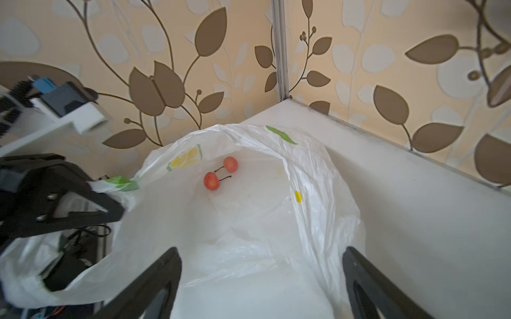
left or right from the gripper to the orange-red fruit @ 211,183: Left
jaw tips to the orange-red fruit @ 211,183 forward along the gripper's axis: 0.311 metres
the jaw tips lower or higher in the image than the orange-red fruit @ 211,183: Lower
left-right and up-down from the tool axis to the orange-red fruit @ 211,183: Left by 0.118 metres, then down by 0.172 metres
